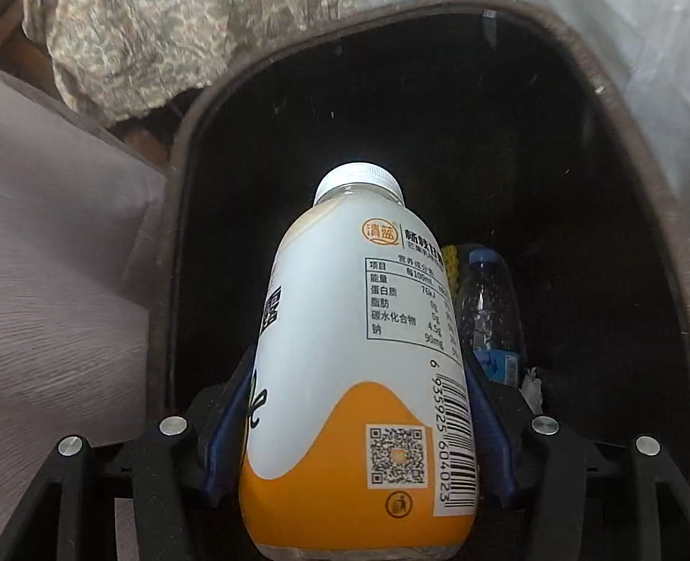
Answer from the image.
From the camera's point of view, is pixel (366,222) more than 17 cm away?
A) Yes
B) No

B)

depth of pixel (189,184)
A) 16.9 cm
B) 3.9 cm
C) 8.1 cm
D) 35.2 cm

A)

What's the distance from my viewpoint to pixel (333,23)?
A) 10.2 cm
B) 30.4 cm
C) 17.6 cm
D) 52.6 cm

C)

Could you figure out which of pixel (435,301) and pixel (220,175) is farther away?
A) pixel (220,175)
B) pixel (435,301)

A)

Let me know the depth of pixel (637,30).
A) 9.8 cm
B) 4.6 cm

A)

